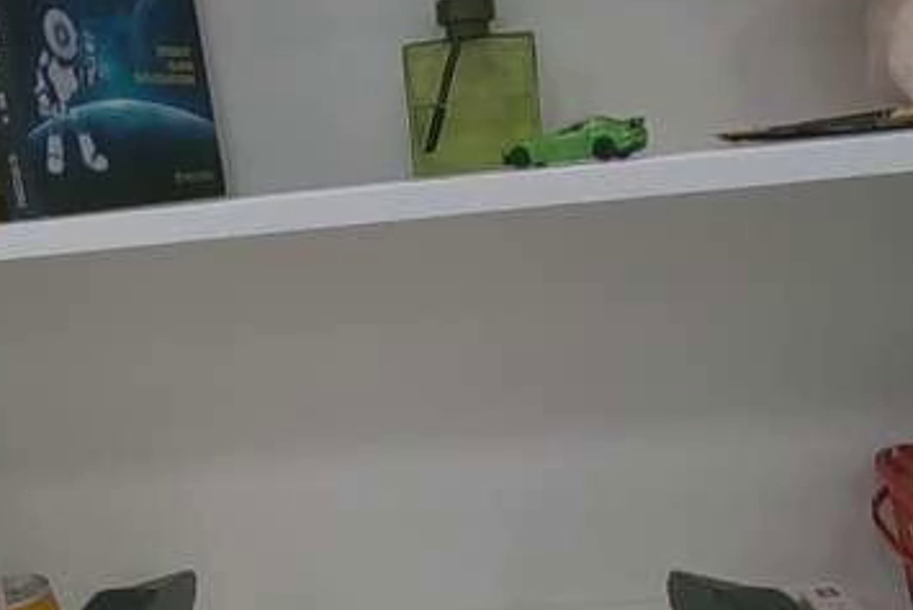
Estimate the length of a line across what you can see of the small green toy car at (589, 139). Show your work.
Actual size ≈ 7.3 cm
Edges: (519, 145), (647, 135)
Size in the image = √((647 - 519)² + (145 - 135)²) = 128 px
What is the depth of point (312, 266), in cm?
74.7
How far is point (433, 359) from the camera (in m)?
0.75
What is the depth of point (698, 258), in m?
0.72
